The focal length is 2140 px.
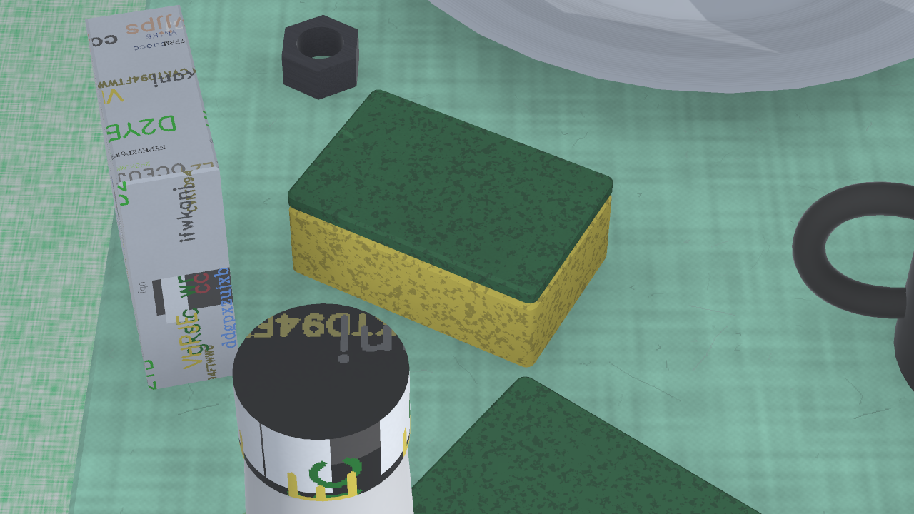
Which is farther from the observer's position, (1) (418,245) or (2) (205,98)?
(2) (205,98)

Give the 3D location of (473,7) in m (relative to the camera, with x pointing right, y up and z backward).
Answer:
(0.006, 0.088, -0.751)

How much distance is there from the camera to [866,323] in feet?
2.22

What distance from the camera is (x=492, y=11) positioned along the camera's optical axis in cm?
75.2

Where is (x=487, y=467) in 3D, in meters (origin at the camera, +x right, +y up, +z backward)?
(0.008, -0.059, -0.597)

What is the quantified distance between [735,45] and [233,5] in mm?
182

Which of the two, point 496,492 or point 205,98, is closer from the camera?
point 496,492

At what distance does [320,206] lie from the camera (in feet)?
2.16

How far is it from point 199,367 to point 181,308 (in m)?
0.03

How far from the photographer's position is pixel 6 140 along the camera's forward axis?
72.81 inches

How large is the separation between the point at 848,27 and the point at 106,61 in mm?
275

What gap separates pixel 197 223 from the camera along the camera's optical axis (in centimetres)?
60.7

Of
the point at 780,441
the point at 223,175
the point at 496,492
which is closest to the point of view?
the point at 496,492

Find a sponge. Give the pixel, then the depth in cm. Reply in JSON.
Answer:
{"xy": [450, 225], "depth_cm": 65.3}

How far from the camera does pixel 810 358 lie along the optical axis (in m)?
0.67

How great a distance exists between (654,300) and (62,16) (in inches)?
53.85

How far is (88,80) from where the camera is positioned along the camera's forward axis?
6.241ft

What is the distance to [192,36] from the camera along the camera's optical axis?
0.77 meters
